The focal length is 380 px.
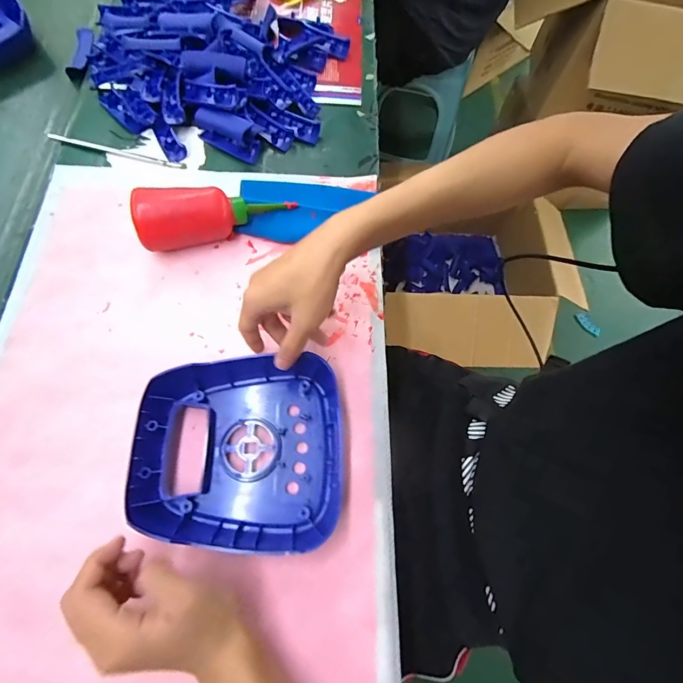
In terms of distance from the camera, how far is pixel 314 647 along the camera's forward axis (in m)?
0.305

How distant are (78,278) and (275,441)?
11.28 inches

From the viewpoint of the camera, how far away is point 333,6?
62.5 centimetres

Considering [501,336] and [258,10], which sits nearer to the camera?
[258,10]

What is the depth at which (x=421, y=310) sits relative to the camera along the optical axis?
0.929 metres

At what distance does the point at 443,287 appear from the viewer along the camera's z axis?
4.105ft

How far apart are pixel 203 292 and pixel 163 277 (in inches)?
1.90

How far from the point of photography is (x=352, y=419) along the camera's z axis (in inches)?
14.69

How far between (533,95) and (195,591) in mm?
1502

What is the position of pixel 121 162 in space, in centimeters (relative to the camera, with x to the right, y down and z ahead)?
(-28.1, -22.9, 49.0)

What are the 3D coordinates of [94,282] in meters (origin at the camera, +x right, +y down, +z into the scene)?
(-0.272, -0.065, 0.423)

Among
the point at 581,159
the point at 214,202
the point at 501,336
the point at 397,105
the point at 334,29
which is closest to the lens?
the point at 581,159

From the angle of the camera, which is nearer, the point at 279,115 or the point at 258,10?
the point at 279,115

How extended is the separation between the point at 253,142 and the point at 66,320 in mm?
307

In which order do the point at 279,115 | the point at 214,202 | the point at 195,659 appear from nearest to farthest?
the point at 195,659
the point at 214,202
the point at 279,115

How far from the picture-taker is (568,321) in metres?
1.367

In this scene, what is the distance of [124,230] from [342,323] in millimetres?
276

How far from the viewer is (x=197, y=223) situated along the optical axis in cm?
42.0

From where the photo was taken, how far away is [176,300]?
1.381 ft

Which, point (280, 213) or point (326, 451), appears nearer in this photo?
point (326, 451)

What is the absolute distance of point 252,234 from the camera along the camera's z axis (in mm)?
454

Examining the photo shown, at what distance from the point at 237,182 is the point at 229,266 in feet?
0.379

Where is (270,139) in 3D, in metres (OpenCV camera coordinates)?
(-0.095, -0.270, 0.513)
